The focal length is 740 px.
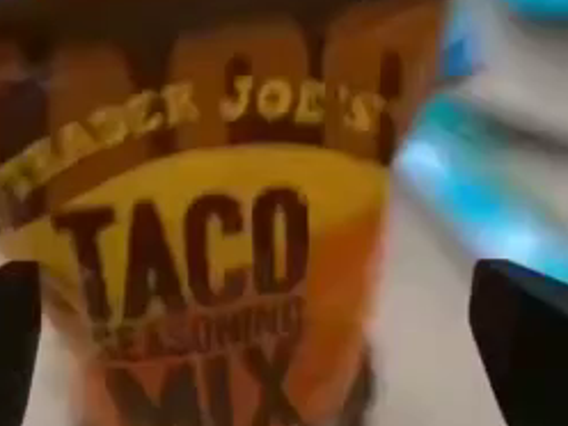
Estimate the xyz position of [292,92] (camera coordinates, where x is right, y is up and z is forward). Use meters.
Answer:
(0.001, 0.014, 0.088)

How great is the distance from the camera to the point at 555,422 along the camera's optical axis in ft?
0.306

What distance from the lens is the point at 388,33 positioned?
0.286 feet

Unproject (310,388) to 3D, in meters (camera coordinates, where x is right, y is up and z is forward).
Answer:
(0.004, -0.028, 0.125)

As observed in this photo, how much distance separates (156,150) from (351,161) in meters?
0.026

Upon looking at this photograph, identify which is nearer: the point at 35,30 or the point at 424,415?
the point at 35,30

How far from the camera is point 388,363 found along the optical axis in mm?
179

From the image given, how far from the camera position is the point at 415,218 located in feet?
0.676

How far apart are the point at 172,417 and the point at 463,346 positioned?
86 mm

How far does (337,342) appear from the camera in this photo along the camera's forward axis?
12.0 centimetres

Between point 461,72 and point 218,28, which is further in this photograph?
point 461,72

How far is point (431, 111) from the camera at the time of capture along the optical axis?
0.743ft

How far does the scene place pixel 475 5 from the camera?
0.872 feet

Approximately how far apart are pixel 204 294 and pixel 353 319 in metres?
0.028

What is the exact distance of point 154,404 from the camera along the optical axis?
0.115 meters

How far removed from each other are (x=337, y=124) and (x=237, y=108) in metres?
0.014

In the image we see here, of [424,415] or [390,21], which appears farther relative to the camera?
[424,415]

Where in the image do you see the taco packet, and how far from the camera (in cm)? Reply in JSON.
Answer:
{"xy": [214, 193], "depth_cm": 9.3}
